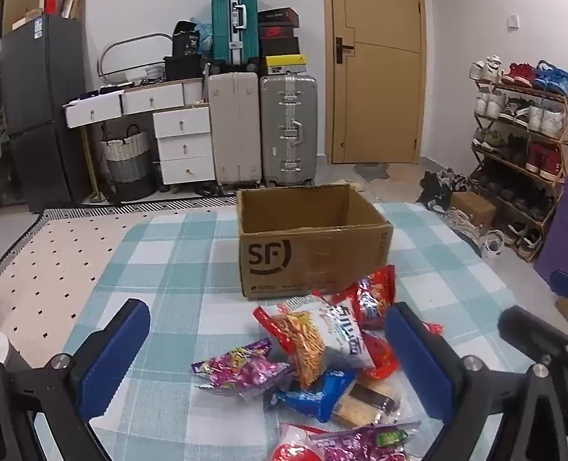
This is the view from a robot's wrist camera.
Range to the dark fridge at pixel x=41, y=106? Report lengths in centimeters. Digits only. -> 145.3
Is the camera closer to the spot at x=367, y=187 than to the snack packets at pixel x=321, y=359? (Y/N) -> N.
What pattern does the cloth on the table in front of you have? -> It has a pale blue-green and white checked pattern.
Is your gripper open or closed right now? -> My gripper is open, with its two blue-padded fingers spread wide apart.
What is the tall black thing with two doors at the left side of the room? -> It looks like a refrigerator.
